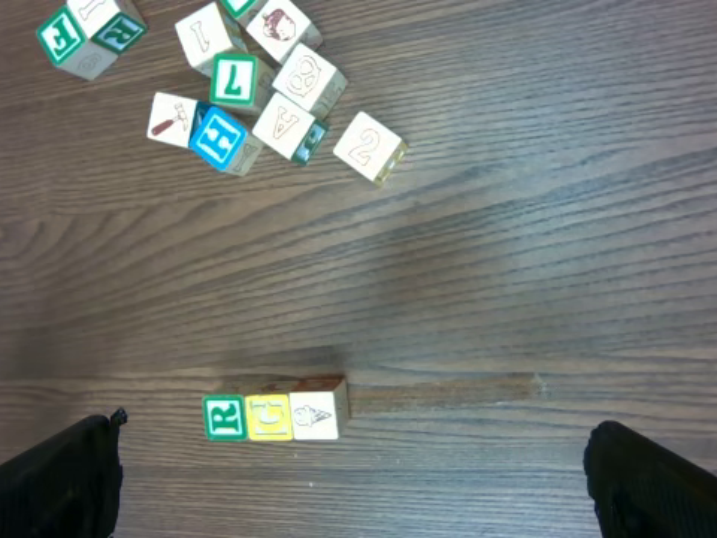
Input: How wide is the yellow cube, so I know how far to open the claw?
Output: 2.8cm
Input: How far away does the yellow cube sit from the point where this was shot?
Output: 30.8cm or so.
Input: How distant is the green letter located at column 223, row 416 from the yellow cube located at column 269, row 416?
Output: Around 3.2cm.
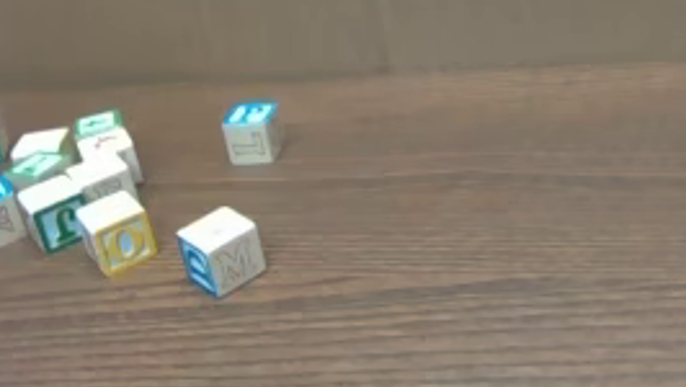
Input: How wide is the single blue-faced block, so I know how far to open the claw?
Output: 4.0cm
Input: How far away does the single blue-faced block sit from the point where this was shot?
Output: 41.3cm or so.
